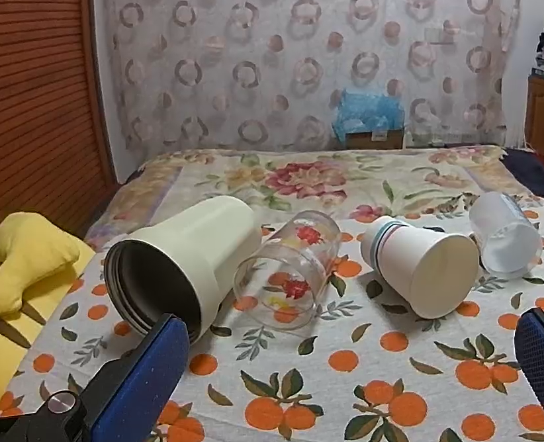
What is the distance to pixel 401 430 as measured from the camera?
0.701 ft

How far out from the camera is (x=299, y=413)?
23.8 centimetres

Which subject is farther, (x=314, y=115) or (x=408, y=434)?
(x=314, y=115)

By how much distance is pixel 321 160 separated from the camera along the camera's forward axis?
1475 mm

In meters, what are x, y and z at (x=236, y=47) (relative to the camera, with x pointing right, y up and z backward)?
(-0.218, 0.917, -2.050)

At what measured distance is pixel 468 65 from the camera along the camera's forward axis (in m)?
1.935

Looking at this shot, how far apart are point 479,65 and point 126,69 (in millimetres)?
2005

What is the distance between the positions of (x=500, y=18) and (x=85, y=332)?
93.17 inches

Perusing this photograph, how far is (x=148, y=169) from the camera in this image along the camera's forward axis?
55.75 inches

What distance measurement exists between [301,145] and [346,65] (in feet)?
1.682

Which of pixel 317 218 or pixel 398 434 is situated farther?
pixel 317 218

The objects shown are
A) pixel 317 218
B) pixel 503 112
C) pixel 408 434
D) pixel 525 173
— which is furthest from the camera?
pixel 503 112

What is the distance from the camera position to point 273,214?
3.669 ft

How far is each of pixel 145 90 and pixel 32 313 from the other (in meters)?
1.910

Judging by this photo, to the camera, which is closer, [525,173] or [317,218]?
[317,218]

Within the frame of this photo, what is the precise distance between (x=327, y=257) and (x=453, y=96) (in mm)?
2076

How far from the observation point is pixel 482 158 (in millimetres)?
1380

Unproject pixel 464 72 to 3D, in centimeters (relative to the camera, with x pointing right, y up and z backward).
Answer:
(103.8, 82.7, -195.8)

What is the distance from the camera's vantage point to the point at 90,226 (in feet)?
3.305

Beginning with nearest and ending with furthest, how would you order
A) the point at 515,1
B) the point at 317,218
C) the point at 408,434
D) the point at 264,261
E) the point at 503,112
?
the point at 408,434
the point at 317,218
the point at 264,261
the point at 515,1
the point at 503,112

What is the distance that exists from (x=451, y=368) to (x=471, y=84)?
2162 mm

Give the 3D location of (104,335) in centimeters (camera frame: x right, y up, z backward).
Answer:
(-14.6, -9.7, -32.0)

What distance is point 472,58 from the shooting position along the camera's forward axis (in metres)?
1.915
